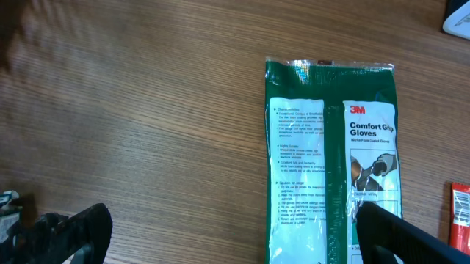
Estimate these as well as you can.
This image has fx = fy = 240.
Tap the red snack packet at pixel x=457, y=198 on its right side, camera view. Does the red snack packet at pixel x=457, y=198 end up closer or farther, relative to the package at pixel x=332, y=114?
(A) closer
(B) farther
(A)
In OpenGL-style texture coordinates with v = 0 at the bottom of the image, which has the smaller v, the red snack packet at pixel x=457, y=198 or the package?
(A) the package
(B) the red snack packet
(B)
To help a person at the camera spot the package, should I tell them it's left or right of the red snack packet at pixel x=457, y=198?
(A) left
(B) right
(A)
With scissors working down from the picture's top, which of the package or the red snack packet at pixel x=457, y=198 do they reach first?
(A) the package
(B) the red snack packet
(A)
